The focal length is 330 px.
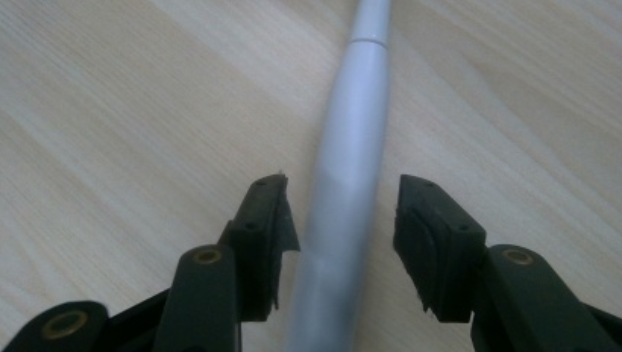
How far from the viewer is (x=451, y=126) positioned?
144 mm

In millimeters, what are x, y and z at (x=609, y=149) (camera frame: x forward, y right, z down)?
(140, 128, -11)

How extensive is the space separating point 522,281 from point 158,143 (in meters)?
0.144

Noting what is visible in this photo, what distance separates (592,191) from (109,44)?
22.5 centimetres

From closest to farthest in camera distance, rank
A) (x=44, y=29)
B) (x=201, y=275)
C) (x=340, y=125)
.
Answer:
(x=201, y=275), (x=340, y=125), (x=44, y=29)

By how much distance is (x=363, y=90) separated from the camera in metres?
0.134

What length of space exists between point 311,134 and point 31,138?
0.429ft

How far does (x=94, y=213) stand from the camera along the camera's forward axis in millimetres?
149

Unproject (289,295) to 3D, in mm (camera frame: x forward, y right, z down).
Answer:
(143, -10, 52)

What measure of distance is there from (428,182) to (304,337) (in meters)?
0.073

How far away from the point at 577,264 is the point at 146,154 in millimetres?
193

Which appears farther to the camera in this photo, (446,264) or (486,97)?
(486,97)

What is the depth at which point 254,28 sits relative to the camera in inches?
5.91

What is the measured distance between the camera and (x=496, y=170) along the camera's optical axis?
0.466ft

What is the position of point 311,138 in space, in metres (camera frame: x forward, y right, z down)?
(0.146, 0.000, -0.016)

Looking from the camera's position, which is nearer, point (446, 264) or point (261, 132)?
point (446, 264)

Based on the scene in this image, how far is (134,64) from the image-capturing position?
0.152 metres

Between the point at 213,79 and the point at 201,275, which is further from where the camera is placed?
the point at 213,79

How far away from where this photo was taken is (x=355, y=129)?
130mm

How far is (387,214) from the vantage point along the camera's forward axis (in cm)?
14.3

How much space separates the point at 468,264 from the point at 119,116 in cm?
15.3

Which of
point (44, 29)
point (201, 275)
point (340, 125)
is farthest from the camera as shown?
point (44, 29)

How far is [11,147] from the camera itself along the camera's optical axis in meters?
0.152
